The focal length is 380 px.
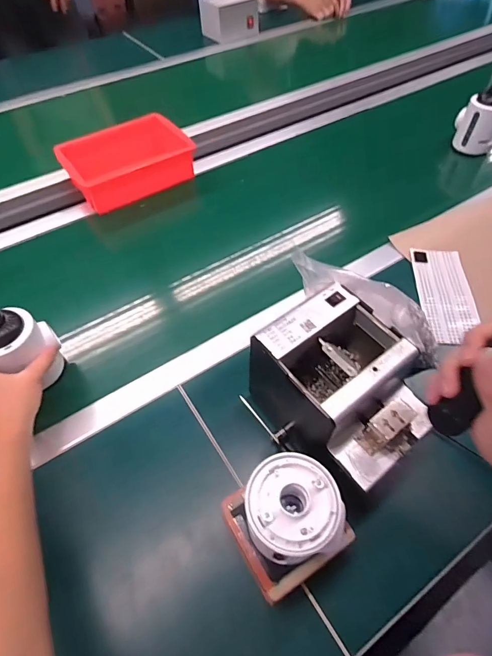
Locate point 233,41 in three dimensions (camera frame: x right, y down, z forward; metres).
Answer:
(-0.042, -0.971, 1.300)

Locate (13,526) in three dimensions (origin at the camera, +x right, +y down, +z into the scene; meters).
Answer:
(-0.217, 0.185, 0.359)

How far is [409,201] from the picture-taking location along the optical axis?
107.1cm

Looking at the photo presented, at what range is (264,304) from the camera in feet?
2.112

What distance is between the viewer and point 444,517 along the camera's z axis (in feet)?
1.368

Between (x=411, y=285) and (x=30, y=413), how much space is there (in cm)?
58.4

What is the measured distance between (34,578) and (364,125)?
47.13 inches

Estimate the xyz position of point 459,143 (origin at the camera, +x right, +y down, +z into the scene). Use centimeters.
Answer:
(47.3, -40.8, 84.9)

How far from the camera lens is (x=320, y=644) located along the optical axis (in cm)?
37.0

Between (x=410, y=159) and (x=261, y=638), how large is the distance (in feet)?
3.523

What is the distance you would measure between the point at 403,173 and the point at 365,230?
0.720 feet

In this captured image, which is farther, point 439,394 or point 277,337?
point 277,337

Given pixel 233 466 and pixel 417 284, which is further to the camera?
pixel 417 284

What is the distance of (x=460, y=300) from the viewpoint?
0.606 m

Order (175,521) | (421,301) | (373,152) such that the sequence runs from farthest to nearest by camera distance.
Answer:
1. (373,152)
2. (421,301)
3. (175,521)

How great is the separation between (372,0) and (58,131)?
1.592 m

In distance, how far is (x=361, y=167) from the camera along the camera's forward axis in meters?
1.139

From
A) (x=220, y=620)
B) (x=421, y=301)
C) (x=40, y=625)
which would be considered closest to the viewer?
(x=40, y=625)

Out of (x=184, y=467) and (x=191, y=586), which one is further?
(x=184, y=467)

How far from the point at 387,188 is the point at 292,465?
99.8 cm

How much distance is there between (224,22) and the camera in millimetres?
1258

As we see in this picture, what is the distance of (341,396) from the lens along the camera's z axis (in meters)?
0.364

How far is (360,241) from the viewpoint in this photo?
4.171ft
